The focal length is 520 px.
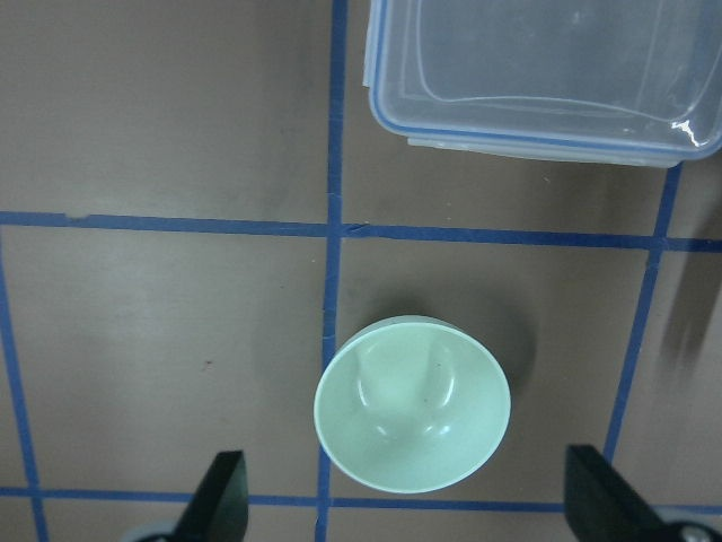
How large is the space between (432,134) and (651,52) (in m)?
0.130

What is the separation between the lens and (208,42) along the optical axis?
1.113ft

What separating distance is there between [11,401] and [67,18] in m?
0.294

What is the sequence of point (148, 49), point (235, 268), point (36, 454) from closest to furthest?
1. point (148, 49)
2. point (235, 268)
3. point (36, 454)

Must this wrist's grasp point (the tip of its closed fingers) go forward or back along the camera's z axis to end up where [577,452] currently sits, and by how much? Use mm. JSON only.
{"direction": "back", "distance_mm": 22}

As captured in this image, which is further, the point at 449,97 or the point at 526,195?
the point at 526,195

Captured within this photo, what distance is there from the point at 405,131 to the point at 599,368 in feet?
0.844

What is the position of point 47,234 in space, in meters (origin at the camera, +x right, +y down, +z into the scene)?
(-0.227, -0.026, 0.377)

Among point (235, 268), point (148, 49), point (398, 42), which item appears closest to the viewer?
point (398, 42)

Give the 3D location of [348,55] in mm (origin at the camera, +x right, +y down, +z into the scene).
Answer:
(-10, -140, 342)

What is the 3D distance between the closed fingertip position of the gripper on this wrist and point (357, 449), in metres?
0.240

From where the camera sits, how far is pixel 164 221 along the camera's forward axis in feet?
1.228

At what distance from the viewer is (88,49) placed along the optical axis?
0.340m

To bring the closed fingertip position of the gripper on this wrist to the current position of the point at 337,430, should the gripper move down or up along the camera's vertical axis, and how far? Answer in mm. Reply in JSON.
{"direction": "down", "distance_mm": 58}

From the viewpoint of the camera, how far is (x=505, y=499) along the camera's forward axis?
45.1 cm

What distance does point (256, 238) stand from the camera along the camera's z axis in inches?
14.92

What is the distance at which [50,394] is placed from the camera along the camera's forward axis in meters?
0.416

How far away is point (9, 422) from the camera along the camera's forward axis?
424mm

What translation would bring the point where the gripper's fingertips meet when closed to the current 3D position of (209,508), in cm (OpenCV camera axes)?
(-4.6, -0.5, -4.5)

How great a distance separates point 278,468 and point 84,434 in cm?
16.0

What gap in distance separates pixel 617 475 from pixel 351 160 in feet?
0.908

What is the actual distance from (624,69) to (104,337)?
0.395 m

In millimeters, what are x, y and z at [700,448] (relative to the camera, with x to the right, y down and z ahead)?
(282, 149, 437)

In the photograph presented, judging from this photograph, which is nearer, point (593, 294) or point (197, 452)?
point (593, 294)

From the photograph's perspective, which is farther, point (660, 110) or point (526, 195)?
point (526, 195)

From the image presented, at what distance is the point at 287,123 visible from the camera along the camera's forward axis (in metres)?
0.355

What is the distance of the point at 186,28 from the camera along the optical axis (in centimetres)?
33.7
